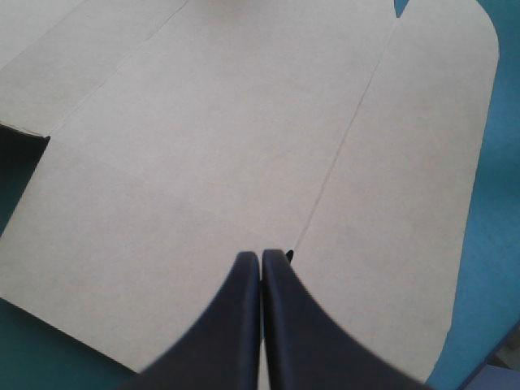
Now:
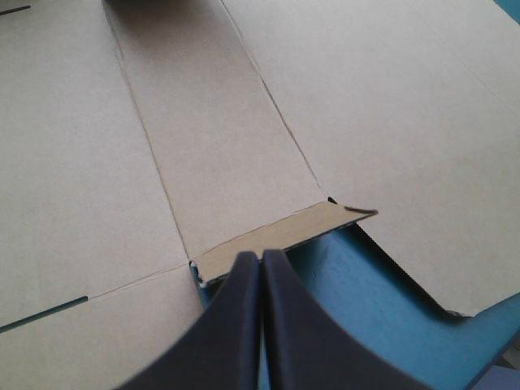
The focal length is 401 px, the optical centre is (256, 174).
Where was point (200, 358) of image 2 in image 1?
on the gripper
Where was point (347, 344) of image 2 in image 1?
on the gripper
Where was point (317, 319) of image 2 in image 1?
on the gripper
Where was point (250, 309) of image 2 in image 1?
on the gripper
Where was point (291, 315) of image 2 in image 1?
on the gripper
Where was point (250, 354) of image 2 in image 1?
on the gripper
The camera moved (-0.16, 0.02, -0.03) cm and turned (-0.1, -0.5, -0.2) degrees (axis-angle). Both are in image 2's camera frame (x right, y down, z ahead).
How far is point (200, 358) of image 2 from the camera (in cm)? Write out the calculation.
Match in image 1: it moves with the camera, so can't triangulate
Depth ≈ 6.7 cm
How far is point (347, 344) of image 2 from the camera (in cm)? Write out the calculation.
Match in image 1: it moves with the camera, so can't triangulate
Depth ≈ 7.0 cm
